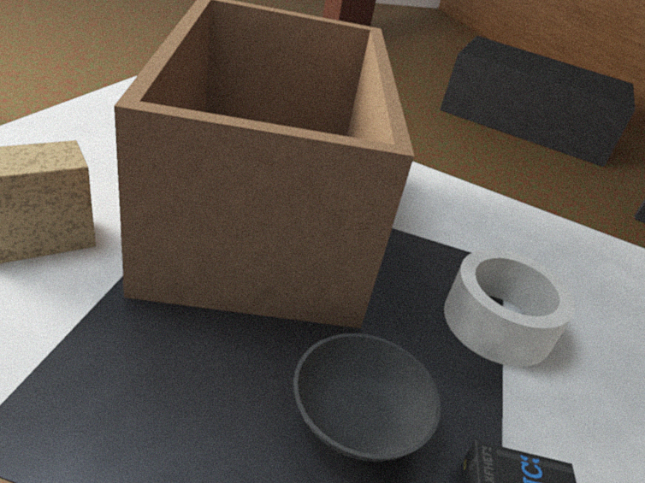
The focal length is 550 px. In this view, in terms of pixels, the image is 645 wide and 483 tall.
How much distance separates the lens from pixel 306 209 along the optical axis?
398 mm

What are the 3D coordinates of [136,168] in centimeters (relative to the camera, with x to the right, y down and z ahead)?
(-12.9, -5.0, 37.9)

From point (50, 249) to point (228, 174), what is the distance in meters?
0.202

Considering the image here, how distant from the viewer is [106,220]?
53.0 cm

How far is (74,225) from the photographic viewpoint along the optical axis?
47.3 centimetres

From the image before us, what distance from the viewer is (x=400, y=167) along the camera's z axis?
0.376 meters

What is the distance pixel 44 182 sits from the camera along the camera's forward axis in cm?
43.7

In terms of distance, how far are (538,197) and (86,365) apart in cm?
196.5

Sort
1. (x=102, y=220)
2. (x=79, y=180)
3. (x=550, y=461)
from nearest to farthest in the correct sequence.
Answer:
(x=550, y=461)
(x=79, y=180)
(x=102, y=220)

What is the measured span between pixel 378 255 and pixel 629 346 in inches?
11.10

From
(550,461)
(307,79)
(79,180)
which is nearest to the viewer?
(550,461)

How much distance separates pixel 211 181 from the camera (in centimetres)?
38.5

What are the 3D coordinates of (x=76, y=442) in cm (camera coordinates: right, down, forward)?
(-15.6, 12.7, 34.8)

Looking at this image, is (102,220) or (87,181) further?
(102,220)

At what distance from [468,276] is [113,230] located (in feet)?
1.090

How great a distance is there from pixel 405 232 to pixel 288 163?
0.262 metres

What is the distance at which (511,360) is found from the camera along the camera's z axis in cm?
46.4

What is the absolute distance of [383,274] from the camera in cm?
53.6

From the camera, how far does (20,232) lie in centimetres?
45.2

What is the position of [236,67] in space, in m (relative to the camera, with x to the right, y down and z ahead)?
(-0.099, -0.199, 0.627)

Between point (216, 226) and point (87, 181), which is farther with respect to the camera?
point (87, 181)

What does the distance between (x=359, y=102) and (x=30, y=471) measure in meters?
0.454

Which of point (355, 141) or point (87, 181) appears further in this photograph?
point (87, 181)
